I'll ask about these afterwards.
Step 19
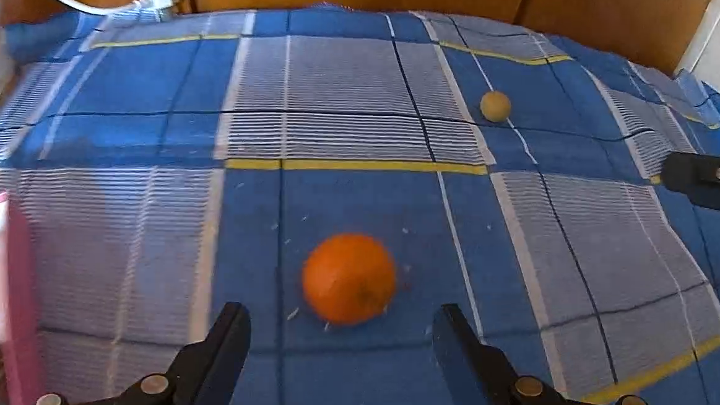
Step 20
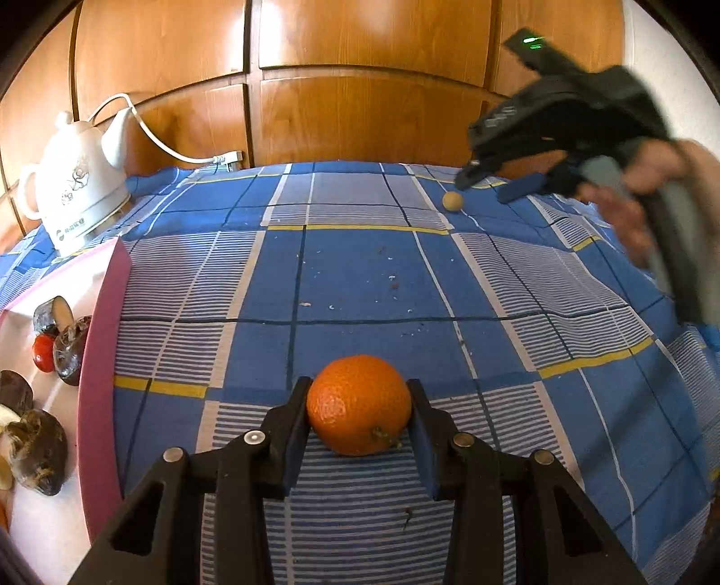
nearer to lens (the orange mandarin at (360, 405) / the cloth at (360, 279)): the orange mandarin
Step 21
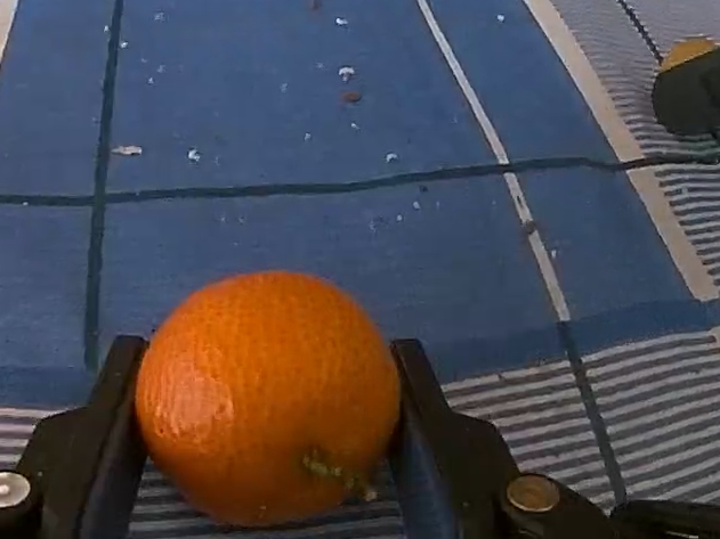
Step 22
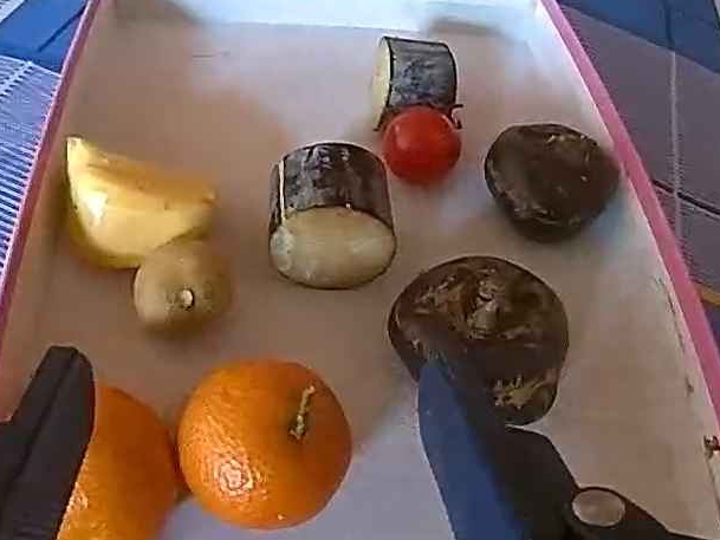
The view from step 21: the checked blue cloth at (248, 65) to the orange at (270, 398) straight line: 11.9 centimetres
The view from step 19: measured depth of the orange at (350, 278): 14.9 centimetres
